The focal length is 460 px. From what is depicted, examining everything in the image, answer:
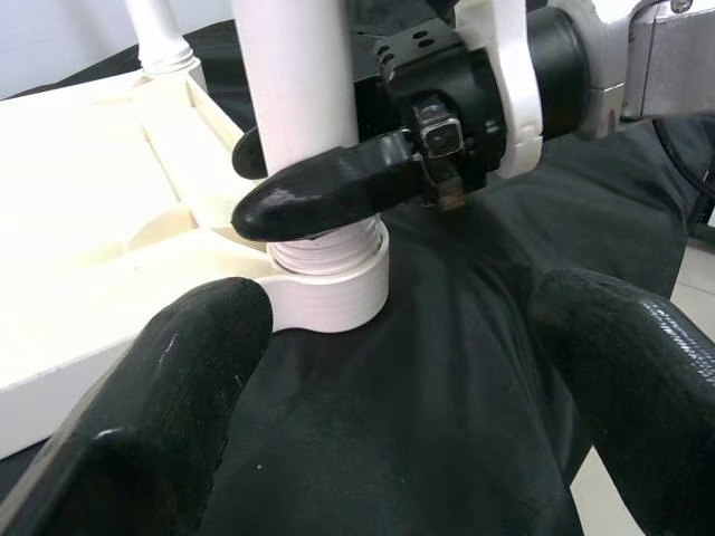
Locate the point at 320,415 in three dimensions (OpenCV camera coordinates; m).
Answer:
(-0.016, 0.060, 0.185)

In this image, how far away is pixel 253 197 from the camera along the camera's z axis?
16.4cm

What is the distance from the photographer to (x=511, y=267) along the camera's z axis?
0.244m

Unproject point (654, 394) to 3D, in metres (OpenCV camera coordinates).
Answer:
(0.042, 0.018, 0.065)

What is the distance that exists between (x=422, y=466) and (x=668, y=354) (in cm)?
12.1

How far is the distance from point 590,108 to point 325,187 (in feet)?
0.328

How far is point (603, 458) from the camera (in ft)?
0.258

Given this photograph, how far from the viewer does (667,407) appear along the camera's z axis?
62mm

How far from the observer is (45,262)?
0.228 metres

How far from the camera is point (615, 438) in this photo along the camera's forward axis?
0.074m

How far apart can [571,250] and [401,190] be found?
0.468ft

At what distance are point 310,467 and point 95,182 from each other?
0.783 feet

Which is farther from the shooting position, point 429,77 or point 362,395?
point 362,395

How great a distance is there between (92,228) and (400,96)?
0.647 ft

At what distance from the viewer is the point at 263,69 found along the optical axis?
15.1 cm

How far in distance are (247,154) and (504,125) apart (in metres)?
0.117

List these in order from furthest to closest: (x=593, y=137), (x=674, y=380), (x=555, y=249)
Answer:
(x=555, y=249)
(x=593, y=137)
(x=674, y=380)

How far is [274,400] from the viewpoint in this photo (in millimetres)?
193

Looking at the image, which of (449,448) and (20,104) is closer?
(449,448)

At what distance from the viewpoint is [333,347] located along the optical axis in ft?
0.693

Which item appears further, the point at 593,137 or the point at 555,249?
the point at 555,249

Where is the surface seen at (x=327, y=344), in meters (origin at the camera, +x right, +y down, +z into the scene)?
(-0.015, 0.036, 0.213)

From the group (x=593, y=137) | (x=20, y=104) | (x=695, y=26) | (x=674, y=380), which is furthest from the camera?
(x=20, y=104)
